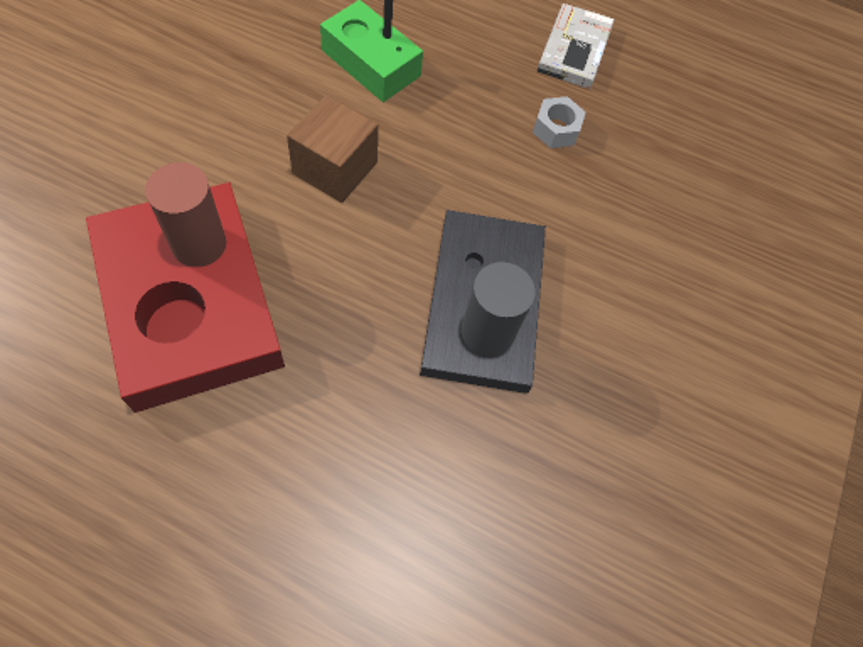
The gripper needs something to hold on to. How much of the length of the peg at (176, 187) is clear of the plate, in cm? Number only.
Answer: 6.0
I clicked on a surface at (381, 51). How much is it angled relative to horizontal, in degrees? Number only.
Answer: 0
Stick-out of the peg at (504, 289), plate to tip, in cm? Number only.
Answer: 5.7
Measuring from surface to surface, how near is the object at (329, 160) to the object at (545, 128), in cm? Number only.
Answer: 11.9
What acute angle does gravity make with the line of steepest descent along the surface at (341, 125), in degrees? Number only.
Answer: 90
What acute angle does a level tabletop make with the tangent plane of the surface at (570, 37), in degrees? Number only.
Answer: 0
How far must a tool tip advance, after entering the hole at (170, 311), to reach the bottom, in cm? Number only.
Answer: 2.5
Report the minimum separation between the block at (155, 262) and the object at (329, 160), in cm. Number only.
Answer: 4.5
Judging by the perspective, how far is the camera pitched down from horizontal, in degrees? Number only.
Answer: 65
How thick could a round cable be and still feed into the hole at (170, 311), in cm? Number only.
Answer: 4.0
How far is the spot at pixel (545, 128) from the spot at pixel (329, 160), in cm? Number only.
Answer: 16.4
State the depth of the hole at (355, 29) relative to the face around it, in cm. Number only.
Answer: 0.4
